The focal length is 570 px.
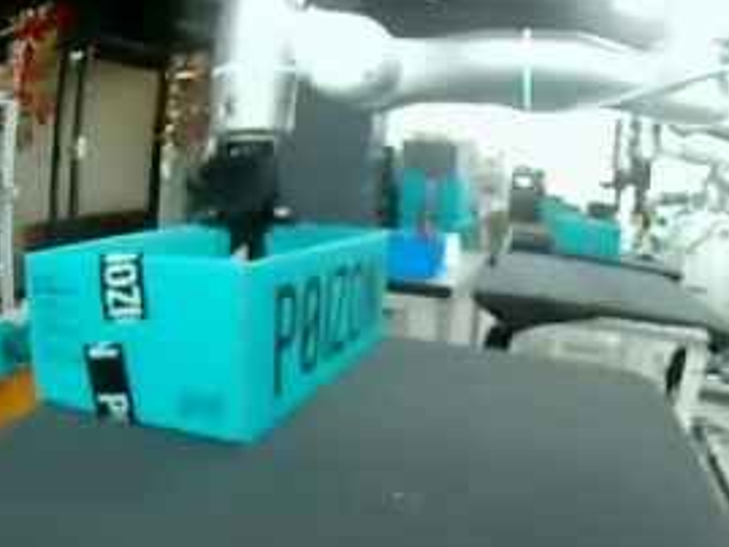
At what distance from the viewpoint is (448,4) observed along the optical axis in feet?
18.940

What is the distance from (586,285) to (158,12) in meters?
3.779

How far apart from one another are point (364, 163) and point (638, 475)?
1641 millimetres

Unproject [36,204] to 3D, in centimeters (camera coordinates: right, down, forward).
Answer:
(-164.5, -43.2, 253.2)

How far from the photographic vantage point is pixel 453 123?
5.754m

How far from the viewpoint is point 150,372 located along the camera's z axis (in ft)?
1.626

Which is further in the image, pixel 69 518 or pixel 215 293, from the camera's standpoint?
pixel 215 293

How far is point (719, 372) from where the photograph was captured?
114.41 inches

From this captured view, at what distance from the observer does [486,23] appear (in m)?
5.753

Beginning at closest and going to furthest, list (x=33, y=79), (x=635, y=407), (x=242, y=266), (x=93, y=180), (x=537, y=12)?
(x=242, y=266) < (x=635, y=407) < (x=33, y=79) < (x=93, y=180) < (x=537, y=12)

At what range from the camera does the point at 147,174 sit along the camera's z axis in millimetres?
3877

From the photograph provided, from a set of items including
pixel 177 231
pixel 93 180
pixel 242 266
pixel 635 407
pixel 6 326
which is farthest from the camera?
pixel 93 180

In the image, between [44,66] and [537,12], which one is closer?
[44,66]

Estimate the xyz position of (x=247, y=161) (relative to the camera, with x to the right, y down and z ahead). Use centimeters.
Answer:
(-13.3, -13.0, 63.2)

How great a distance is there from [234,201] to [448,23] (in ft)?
19.606

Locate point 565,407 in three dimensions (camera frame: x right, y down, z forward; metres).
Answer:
(0.224, 0.148, 0.602)

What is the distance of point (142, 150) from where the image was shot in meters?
3.795

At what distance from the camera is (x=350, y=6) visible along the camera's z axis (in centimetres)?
566.7

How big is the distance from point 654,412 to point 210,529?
510 millimetres

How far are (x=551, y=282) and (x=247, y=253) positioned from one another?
1194 millimetres

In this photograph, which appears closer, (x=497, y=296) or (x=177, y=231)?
(x=177, y=231)

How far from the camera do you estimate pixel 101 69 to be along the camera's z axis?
126.71 inches

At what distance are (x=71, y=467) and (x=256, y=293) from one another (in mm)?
216
